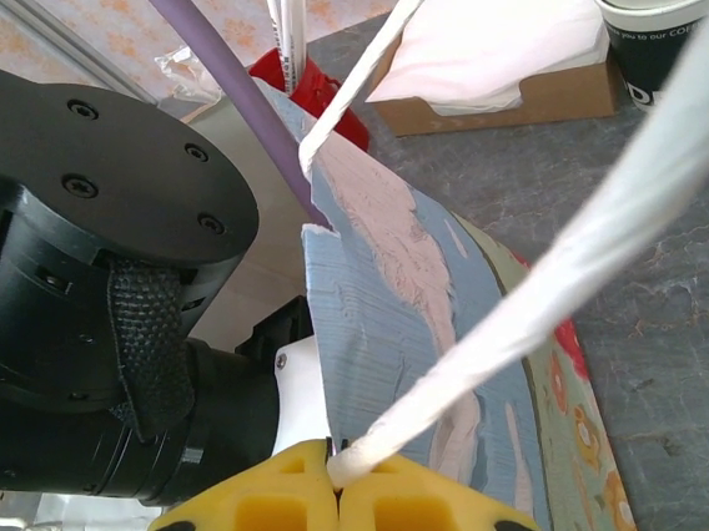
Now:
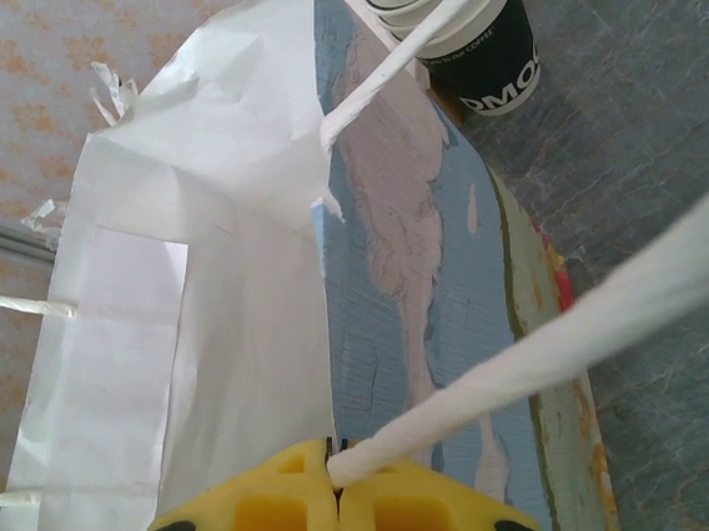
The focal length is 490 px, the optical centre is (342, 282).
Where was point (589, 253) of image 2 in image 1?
[701, 287]
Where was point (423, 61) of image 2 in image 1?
[614, 31]
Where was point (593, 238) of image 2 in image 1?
out of view
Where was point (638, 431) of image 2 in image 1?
[680, 469]
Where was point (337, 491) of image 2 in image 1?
on the gripper
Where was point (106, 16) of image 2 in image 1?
out of view
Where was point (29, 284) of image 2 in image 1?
hidden
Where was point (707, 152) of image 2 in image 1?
out of view
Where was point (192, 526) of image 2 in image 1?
on the gripper
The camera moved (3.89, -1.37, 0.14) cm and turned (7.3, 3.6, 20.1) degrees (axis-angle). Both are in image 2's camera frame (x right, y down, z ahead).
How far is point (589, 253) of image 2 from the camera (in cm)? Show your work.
Match in image 1: (701, 287)
Lens distortion: small
With the camera's turn undone = (701, 287) rotated by (-7.3, -3.6, -20.1) degrees = (646, 234)
Disparity in x = 646 - 589 = 57 px
Pixels from centre = 646 - 342 = 304 px
Depth = (focal length * move right - pixels from centre * move ahead) / disparity = (490 * 3.89 - 304 * 0.14) / 57 = (1906.1 - 42.56) / 57 = 1863.54 / 57 = 32.7 cm
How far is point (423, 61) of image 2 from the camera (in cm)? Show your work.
Match in image 1: (614, 31)
Lens distortion: small
With the camera's turn undone = (614, 31) rotated by (-7.3, -3.6, -20.1) degrees = (478, 45)
Disparity in x = 478 - 423 = 55 px
Pixels from centre = 478 - 342 = 136 px
Depth = (focal length * move right - pixels from centre * move ahead) / disparity = (490 * 3.89 - 136 * 0.14) / 55 = (1906.1 - 19.04) / 55 = 1887.06 / 55 = 34.3 cm
